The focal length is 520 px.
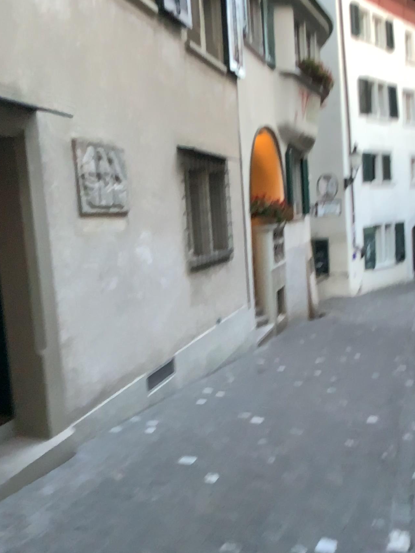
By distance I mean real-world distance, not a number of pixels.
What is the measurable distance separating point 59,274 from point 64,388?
88cm

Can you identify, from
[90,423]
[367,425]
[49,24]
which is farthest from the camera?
[367,425]

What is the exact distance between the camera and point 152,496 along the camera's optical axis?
323cm

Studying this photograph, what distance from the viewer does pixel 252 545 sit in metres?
2.68

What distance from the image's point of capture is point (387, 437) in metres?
4.38

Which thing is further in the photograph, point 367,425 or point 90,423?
point 367,425

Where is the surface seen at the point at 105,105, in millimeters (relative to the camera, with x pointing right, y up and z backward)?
(-895, 1506, -4529)

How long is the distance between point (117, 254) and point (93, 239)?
0.41 meters

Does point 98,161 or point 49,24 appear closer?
point 49,24

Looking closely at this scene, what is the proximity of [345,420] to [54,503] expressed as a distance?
2788mm

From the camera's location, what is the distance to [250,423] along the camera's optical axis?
15.7ft

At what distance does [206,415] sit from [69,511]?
2095 millimetres

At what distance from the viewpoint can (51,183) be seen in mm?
3815

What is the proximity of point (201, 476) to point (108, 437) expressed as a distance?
1096 millimetres

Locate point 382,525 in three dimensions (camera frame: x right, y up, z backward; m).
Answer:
(0.98, -1.40, -2.93)

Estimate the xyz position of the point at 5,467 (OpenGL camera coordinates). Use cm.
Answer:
(-131, -123, -337)

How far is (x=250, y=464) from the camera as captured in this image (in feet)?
12.5

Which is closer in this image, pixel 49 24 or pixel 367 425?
pixel 49 24

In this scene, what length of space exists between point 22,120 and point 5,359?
1.72 meters

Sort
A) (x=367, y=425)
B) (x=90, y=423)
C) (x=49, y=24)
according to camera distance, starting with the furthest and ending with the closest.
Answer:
(x=367, y=425) → (x=90, y=423) → (x=49, y=24)

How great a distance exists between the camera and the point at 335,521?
2971 millimetres

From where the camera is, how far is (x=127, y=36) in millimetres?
4904

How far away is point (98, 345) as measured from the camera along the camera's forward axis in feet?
14.6
